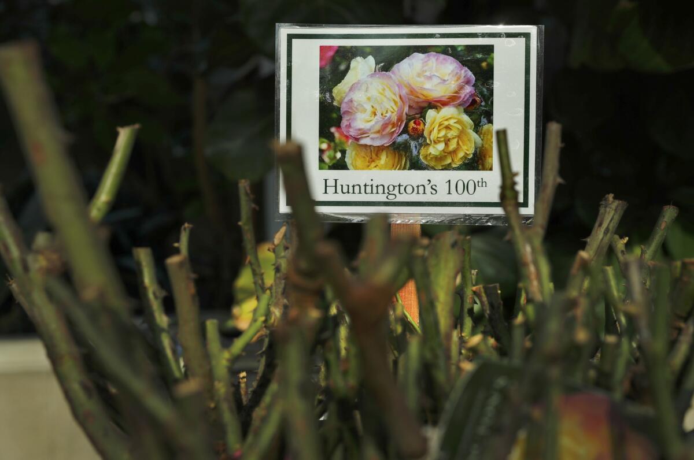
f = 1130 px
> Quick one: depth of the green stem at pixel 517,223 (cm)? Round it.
89
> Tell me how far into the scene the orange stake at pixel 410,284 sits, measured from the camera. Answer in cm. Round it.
117
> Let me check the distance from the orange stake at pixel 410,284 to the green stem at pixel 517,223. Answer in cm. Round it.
29
